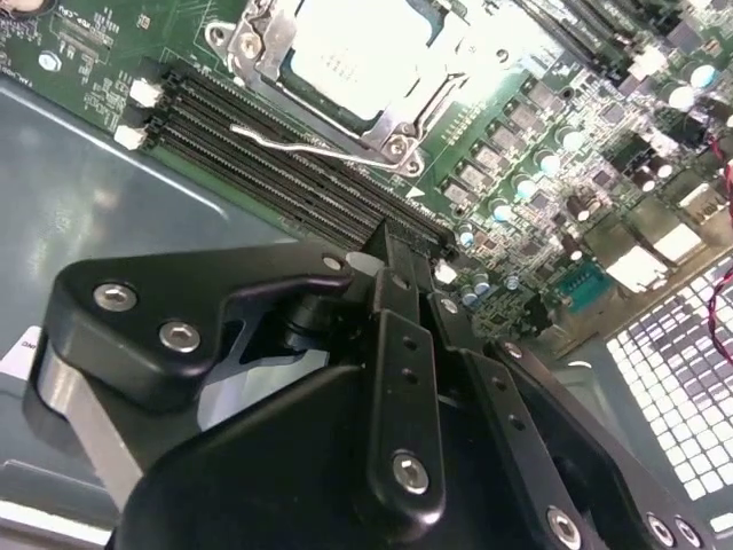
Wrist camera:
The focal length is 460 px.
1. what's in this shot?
A black robotic gripper reaching over a green computer motherboard inside a grey metal case.
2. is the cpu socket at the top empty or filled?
It's filled, with a shiny metal-topped chip sitting in it.
3. What's the z-distance of the spot at x=86, y=60 from the camera? (in cm) Reply in plain English.
Roughly 18.1 centimetres from the viewpoint.
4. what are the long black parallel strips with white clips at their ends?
memory (RAM) slots
5. Along the viewing direction, how far away is the spot at x=518, y=400? (in cm) Reply in plain English.
The camera is 9.2 centimetres from the spot at x=518, y=400.
6. Is the green motherboard @ x=538, y=150 at less than 40 centimetres from the camera? (yes/no)
yes
7. Need depth of the cpu @ x=349, y=52 from the camera. (in cm) Reply in plain English.
Estimated at 17.0 centimetres.
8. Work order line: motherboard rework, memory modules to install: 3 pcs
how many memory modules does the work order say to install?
3 pcs
